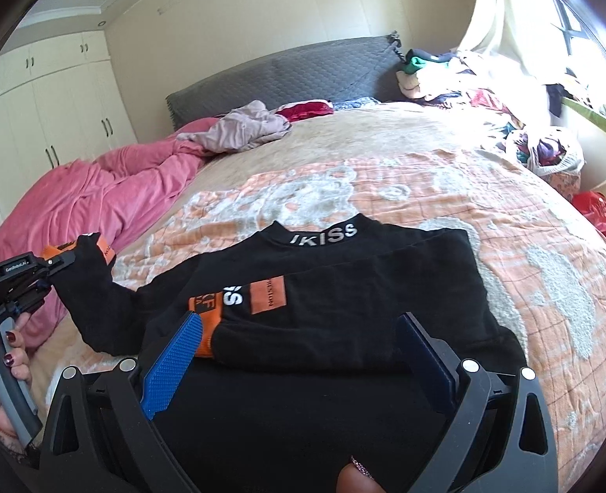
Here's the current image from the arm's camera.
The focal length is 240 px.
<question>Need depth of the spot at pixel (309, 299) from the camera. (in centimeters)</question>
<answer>25.3 centimetres</answer>
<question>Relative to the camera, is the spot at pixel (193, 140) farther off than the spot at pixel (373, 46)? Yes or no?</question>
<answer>no</answer>
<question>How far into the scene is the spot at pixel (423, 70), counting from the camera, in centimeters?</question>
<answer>114.1 centimetres</answer>
